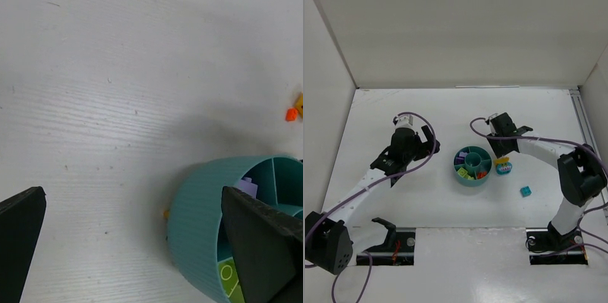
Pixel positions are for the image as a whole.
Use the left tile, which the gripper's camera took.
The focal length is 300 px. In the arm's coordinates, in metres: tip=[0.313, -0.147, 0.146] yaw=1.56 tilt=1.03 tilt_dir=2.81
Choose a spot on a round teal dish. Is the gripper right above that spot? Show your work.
Round teal dish: at (201, 225)
Where the gripper would land: (68, 187)
Gap right in the image ~ 0.092 m
Gap up in the image ~ -0.032 m
Image right, in the arm's axes = (cos(yaw), sin(yaw)) = (cos(1.56), sin(1.56)) = (0.011, 1.000)
Image up, in the arm's axes = (-sin(yaw), cos(yaw)) = (-1.000, 0.011)
Move = gap right * image right + gap up * image up = 0.092 * (0.011, 1.000) + (-0.032) * (-1.000, 0.011) = (0.033, 0.092) m
New position = tip + move = (0.313, -0.147) + (0.033, 0.092) = (0.346, -0.055) m
Length of the move = sqrt(0.033**2 + 0.092**2) = 0.098 m
Lined up (within 0.02 m)? 0.098 >= 0.02, so no
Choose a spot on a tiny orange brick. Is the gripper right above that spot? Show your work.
Tiny orange brick: at (291, 114)
Where the gripper would land: (68, 187)
Gap right in the image ~ 0.298 m
Gap up in the image ~ 0.092 m
Image right, in the arm's axes = (cos(yaw), sin(yaw)) = (cos(1.56), sin(1.56)) = (0.011, 1.000)
Image up, in the arm's axes = (-sin(yaw), cos(yaw)) = (-1.000, 0.011)
Move = gap right * image right + gap up * image up = 0.298 * (0.011, 1.000) + 0.092 * (-1.000, 0.011) = (-0.089, 0.299) m
New position = tip + move = (0.313, -0.147) + (-0.089, 0.299) = (0.224, 0.152) m
Length of the move = sqrt((-0.089)**2 + 0.299**2) = 0.312 m
Lined up (within 0.02 m)? 0.312 >= 0.02, so no
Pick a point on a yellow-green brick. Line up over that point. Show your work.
Yellow-green brick: at (229, 277)
Where the gripper would land: (68, 187)
Gap right in the image ~ 0.126 m
Gap up in the image ~ -0.081 m
Image right, in the arm's axes = (cos(yaw), sin(yaw)) = (cos(1.56), sin(1.56)) = (0.011, 1.000)
Image up, in the arm's axes = (-sin(yaw), cos(yaw)) = (-1.000, 0.011)
Move = gap right * image right + gap up * image up = 0.126 * (0.011, 1.000) + (-0.081) * (-1.000, 0.011) = (0.082, 0.125) m
New position = tip + move = (0.313, -0.147) + (0.082, 0.125) = (0.395, -0.022) m
Length of the move = sqrt(0.082**2 + 0.125**2) = 0.149 m
Lined up before moving (within 0.02 m)? 0.149 >= 0.02, so no
